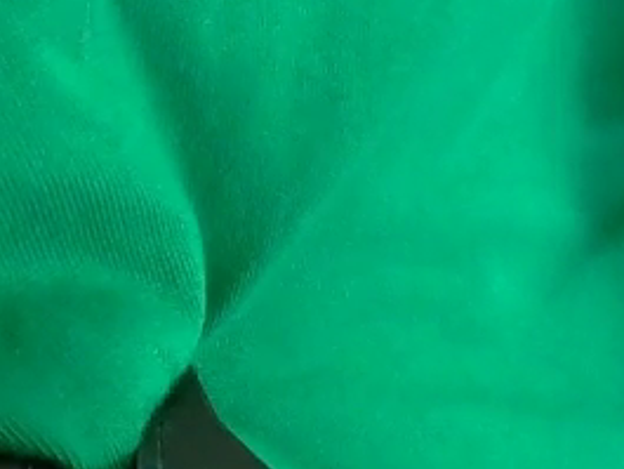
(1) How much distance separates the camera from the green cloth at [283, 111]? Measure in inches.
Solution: about 6.0 inches
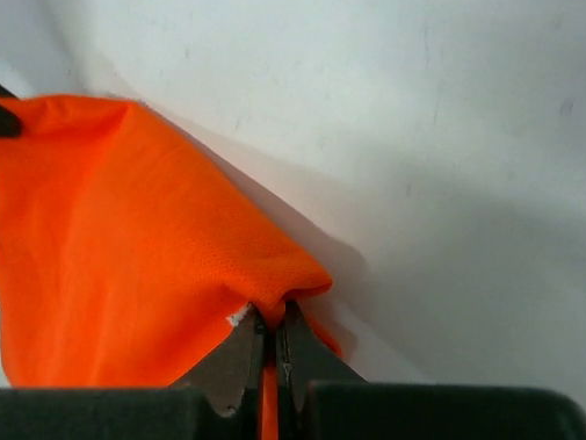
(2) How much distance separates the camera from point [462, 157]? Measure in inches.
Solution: about 5.0 inches
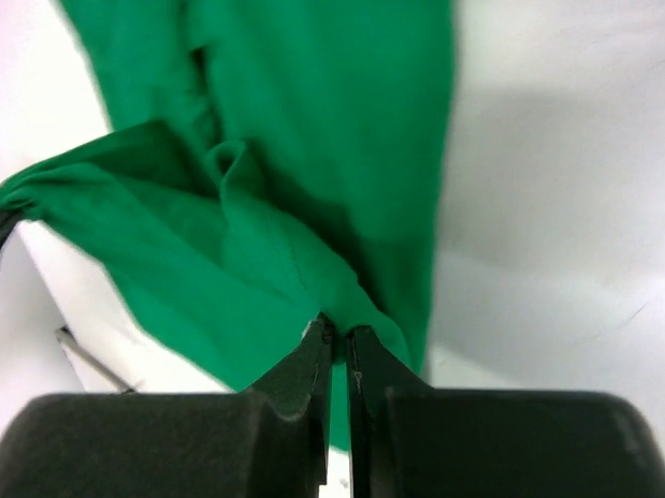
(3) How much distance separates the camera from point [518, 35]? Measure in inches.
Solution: about 4.3 inches
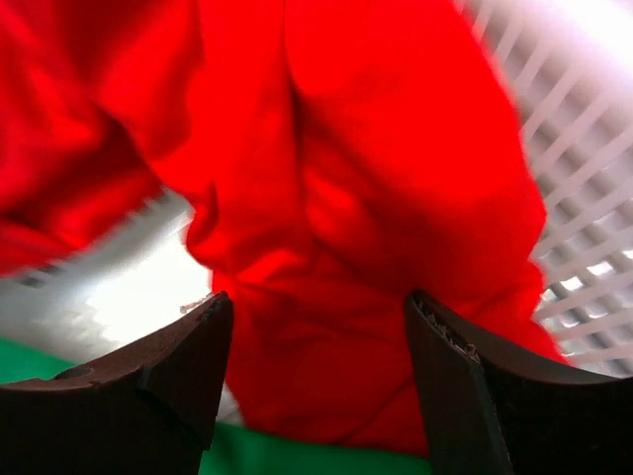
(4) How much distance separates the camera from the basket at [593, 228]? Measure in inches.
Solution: about 5.0 inches
